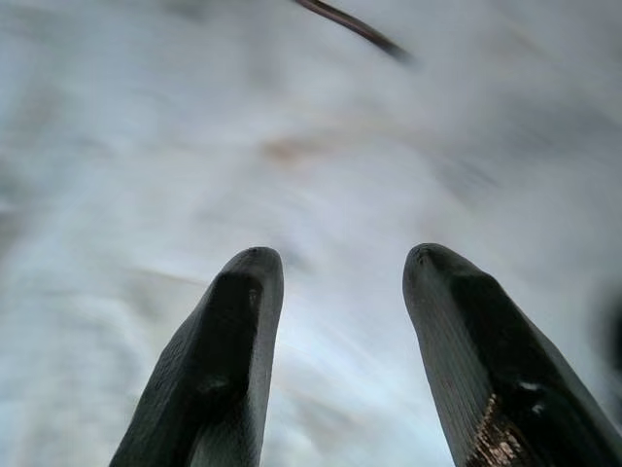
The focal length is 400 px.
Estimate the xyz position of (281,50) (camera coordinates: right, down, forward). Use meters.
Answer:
(-0.073, -0.429, 0.905)

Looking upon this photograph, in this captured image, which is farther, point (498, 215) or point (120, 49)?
point (498, 215)

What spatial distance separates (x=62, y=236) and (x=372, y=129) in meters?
0.725

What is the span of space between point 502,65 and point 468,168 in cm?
31.6

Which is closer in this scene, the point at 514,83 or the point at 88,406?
the point at 88,406

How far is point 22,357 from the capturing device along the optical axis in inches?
32.48

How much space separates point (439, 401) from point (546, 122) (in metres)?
1.147

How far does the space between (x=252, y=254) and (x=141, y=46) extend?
946 mm

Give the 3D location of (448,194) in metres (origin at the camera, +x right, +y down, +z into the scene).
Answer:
(0.328, -0.099, 0.946)

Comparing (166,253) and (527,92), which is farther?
(527,92)

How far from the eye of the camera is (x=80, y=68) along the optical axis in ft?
2.805

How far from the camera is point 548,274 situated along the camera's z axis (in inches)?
38.13

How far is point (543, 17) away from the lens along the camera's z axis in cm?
105.7

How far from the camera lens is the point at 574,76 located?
0.998 meters

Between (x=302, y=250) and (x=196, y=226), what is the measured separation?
23.5cm

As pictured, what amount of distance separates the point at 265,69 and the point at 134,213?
43.5 cm

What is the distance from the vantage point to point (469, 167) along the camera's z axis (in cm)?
97.5

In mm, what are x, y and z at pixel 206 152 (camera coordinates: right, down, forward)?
(-233, -181, 858)

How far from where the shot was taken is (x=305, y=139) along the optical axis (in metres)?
0.882

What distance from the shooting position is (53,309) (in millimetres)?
838

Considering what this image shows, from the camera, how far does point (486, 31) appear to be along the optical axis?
1004 mm
